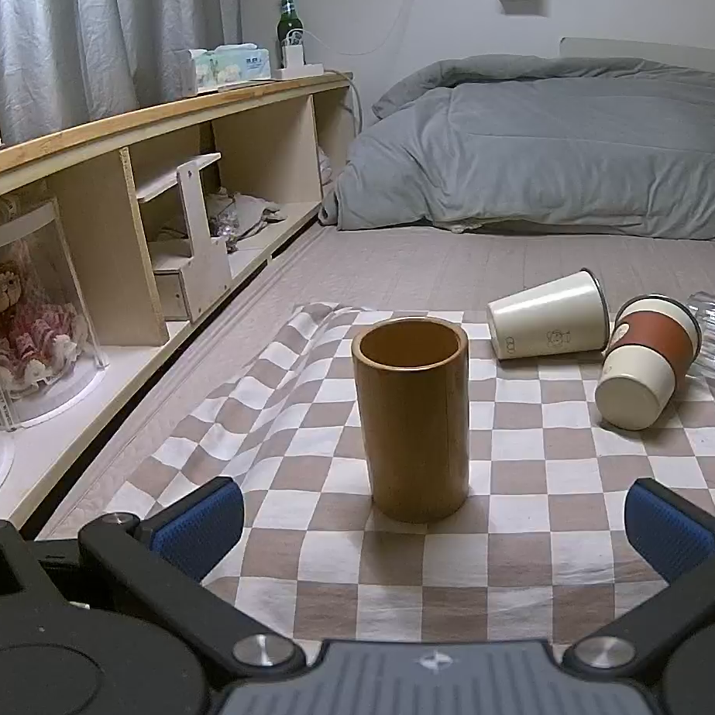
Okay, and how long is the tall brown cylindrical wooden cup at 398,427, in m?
Probably 0.134 m.
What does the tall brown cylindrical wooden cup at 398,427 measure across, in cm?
Roughly 6.6 cm.
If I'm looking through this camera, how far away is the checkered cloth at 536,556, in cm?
34.8 cm, roughly.
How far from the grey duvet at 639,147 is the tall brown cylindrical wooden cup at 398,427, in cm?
102.8 cm or so.
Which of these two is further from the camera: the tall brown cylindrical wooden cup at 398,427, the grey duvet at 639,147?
The grey duvet is further away.
